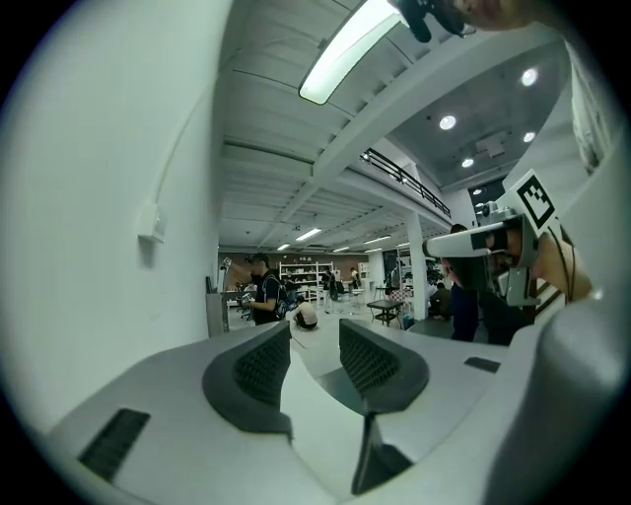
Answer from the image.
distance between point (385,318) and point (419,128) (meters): 5.2
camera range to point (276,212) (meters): 3.1
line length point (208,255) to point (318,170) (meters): 1.5
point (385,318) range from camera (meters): 2.8
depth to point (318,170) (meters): 1.6
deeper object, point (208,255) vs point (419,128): point (419,128)
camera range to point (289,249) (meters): 5.3
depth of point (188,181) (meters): 0.5
